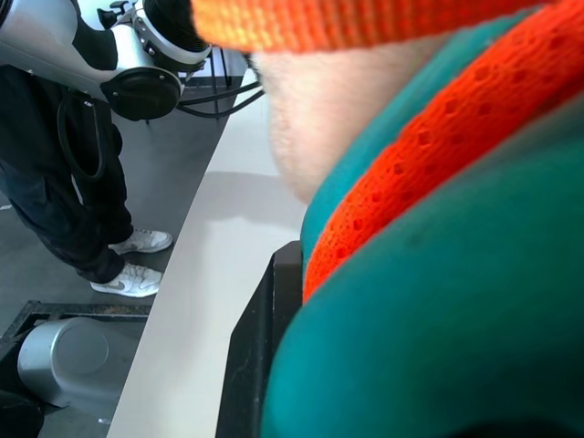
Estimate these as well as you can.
(1) Quick one: depth of pixel <76, 68>? Round it.
Solution: 11 in
(2) What's the depth of pixel <184, 387> in this frame? Round it.
Solution: 10 in
(3) What's the z-distance of pixel <133, 380> from the camera? Round it.
Solution: 10 in
(4) how far pixel <76, 68> from pixel <474, 132>
Round it.
Solution: 13 in
(5) Is pixel <165, 19> more in the foreground than pixel <534, 148>? (yes/no)
Solution: No
(6) Distance of pixel <184, 387> relative to pixel <298, 350>? Round it.
Solution: 9 in
